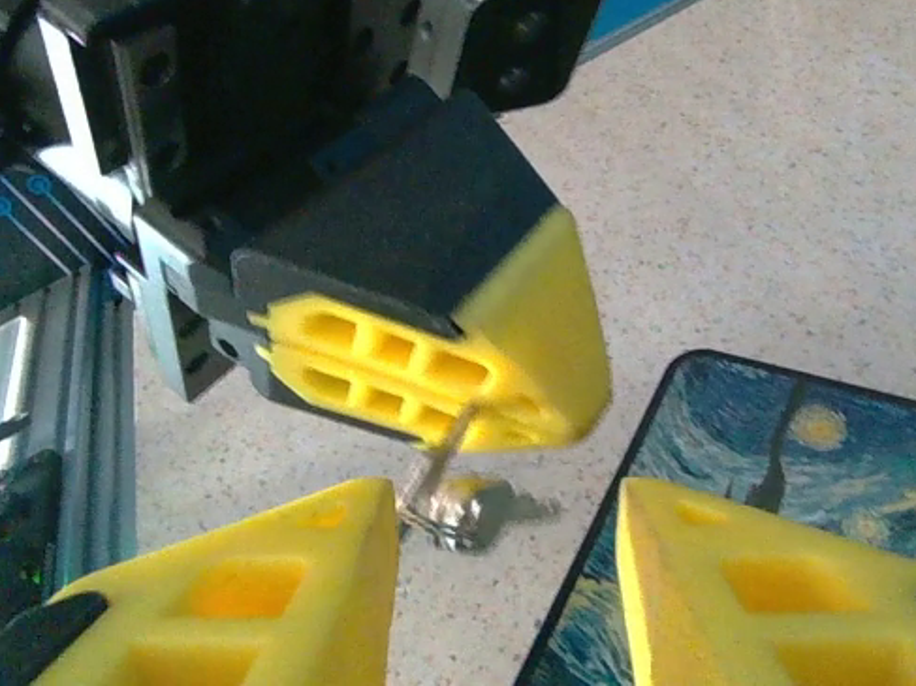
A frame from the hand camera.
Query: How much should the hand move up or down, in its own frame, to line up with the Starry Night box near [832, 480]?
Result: down 4.0 inches
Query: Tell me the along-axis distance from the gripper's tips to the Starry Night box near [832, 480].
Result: 4.4 inches
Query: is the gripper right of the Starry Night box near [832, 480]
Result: no
